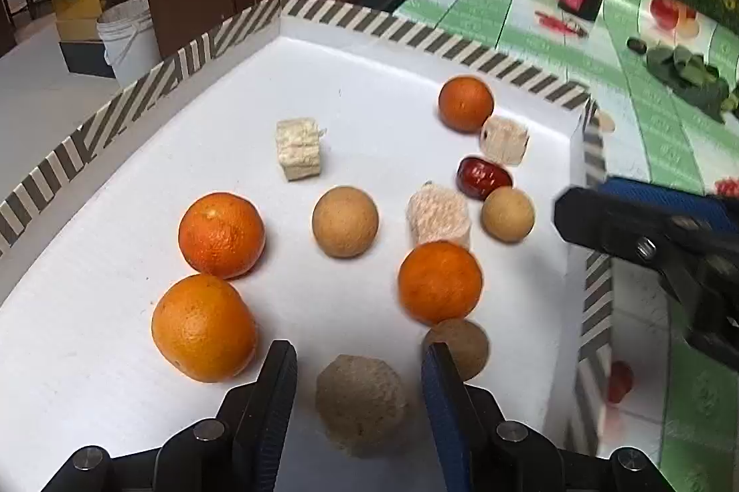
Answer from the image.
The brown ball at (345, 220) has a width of 25 millimetres.
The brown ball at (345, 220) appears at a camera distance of 152 millimetres.
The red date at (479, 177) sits 182 millimetres from the camera.
